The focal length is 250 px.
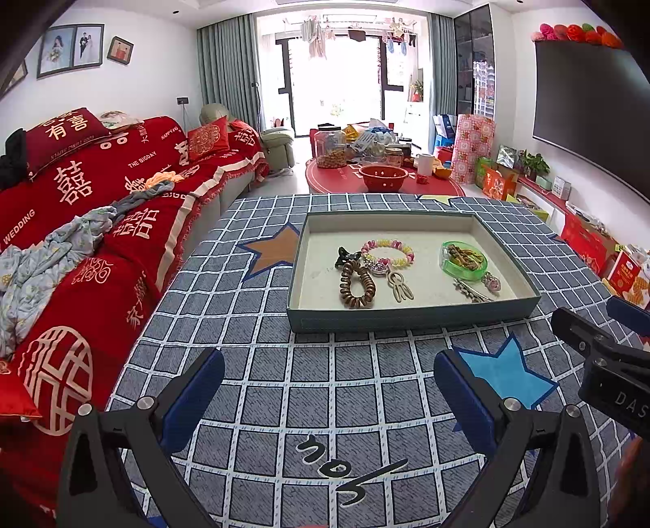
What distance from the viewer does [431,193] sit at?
2.806 ft

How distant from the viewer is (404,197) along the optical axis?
0.523 meters

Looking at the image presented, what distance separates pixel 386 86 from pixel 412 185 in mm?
4207

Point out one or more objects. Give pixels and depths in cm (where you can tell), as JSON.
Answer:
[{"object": "pastel bead bracelet", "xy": [387, 250]}, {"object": "grey-blue tray", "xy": [406, 319], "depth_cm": 22.9}, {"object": "brown spiral hair tie", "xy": [357, 286]}, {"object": "silver clip", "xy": [472, 292], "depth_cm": 26.6}, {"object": "small pendant", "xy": [491, 282], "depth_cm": 27.3}, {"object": "red-covered sofa", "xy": [81, 211]}]

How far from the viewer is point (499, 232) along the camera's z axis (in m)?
0.394

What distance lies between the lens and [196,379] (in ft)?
0.258

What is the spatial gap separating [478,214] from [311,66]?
477.0 centimetres

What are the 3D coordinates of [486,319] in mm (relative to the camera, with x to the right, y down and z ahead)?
(174, 46, 233)

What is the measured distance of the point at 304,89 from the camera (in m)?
3.651

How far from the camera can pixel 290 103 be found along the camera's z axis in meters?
3.813

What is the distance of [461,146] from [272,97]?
3.256 metres

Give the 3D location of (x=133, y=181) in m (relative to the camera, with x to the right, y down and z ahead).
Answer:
(-1.225, -0.607, 1.140)

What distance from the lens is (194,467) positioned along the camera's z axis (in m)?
0.138

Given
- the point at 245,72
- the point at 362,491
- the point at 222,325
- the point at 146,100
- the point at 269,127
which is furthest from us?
the point at 269,127

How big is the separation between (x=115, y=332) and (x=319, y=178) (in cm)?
97.8

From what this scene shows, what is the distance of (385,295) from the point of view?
28.0cm

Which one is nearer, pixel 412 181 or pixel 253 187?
pixel 412 181

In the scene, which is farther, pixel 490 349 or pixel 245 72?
pixel 245 72
